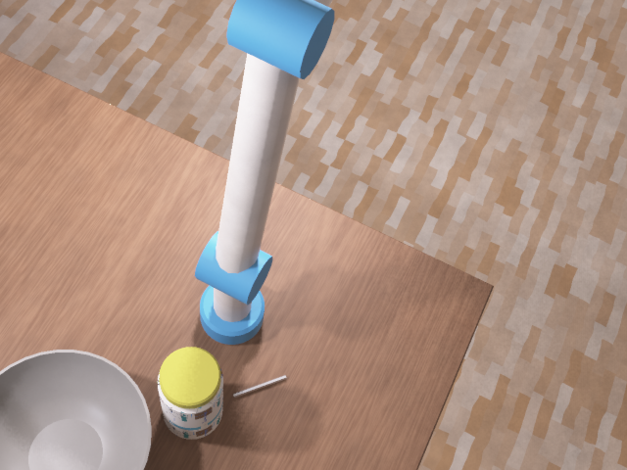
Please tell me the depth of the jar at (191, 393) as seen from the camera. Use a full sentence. Judging by eye, the jar at (191, 393) is 80.9 cm from the camera.
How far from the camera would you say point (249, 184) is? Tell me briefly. Judging by eye, point (249, 184) is 73.3 cm from the camera.
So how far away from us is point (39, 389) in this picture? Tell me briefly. From the lens, point (39, 389) is about 89.5 cm away.
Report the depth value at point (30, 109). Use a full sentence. From where the picture was taken, point (30, 109) is about 109.3 cm away.
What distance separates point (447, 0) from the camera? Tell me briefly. Point (447, 0) is at a depth of 235.0 cm.
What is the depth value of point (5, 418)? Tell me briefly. In camera coordinates, point (5, 418) has a depth of 87.8 cm.
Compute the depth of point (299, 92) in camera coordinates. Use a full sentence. The distance from the camera to point (299, 92) comes out to 214.1 cm.
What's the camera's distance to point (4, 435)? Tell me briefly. The z-distance from the camera to point (4, 435) is 87.7 cm.
